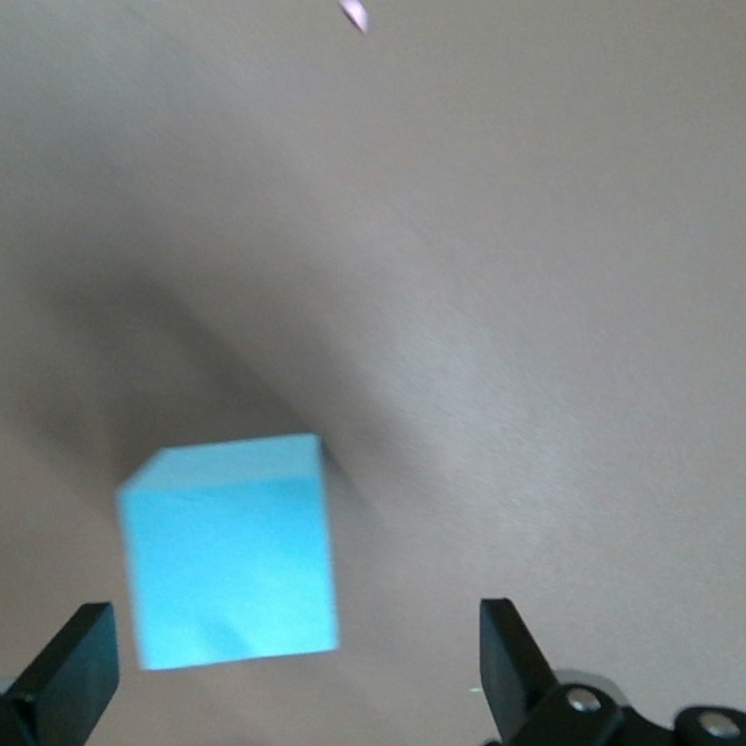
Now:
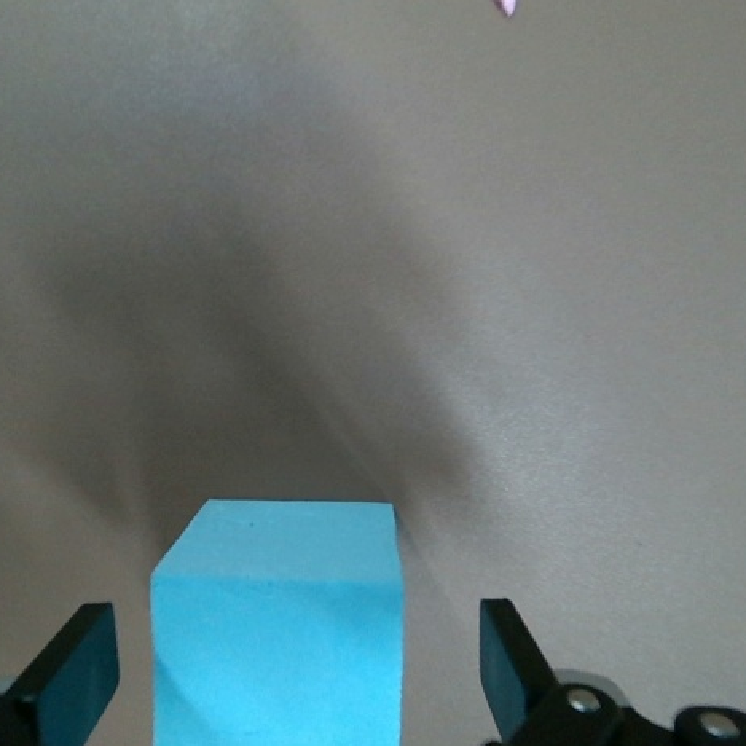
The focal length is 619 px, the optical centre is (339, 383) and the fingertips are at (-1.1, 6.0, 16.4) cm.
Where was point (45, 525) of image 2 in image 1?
[30, 495]
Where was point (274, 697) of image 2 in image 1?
[228, 578]
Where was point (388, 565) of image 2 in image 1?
[308, 466]
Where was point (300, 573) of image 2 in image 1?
[240, 479]
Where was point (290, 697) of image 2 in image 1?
[240, 576]
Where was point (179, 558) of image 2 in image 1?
[143, 484]
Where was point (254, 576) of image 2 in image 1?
[204, 484]
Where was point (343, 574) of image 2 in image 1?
[274, 474]
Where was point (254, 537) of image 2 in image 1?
[203, 467]
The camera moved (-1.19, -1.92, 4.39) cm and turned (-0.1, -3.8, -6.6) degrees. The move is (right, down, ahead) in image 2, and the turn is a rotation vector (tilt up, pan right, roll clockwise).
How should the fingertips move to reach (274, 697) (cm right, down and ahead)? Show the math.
In image 1: (228, 578)
Lens distortion: small
Without the rotation = (228, 578) rotated by (0.1, 3.8, 6.6) degrees = (249, 563)
Disparity in y = 563 - 697 = -134 px
Pixels from centre = 563 - 383 = 180 px
Depth = (focal length · move down - pixels from centre · move ahead) / disparity = (619 · (-1.92) - 180 · 4.39) / (-134) = (-1188.48 - 790.2) / (-134) = -1978.68 / (-134) = 14.8 cm
Right of the camera = (x - centre x) · depth / focal length = (274 - 339) · 14.8 / 619 = -1.6 cm
Down from the camera = (y - centre y) · depth / focal length = (697 - 383) · 14.8 / 619 = 7.5 cm
From the fingertips = (right, down, depth) - fingertips = (-1.6, 7.5, 14.8) - (-1.1, 6.0, 16.4) = (-0.5, 1.5, -1.6) cm
Between the fingers? maybe
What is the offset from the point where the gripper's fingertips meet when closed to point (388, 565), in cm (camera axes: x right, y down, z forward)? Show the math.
In image 1: (308, 466)
Lens distortion: small
Without the rotation = (308, 466) rotated by (0.1, 3.8, 6.6) degrees = (340, 463)
Disparity in y = 463 - 565 = -102 px
Pixels from centre = 463 - 383 = 80 px
Depth = (focal length · move down - pixels from centre · move ahead) / disparity = (619 · (-1.92) - 80 · 4.39) / (-102) = (-1188.48 - 351.2) / (-102) = -1539.68 / (-102) = 15.1 cm
Right of the camera = (x - centre x) · depth / focal length = (388 - 339) · 15.1 / 619 = 1.2 cm
Down from the camera = (y - centre y) · depth / focal length = (565 - 383) · 15.1 / 619 = 4.4 cm
From the fingertips = (right, down, depth) - fingertips = (1.2, 4.4, 15.1) - (-1.1, 6.0, 16.4) = (2.3, -1.6, -1.3) cm
Between the fingers? maybe
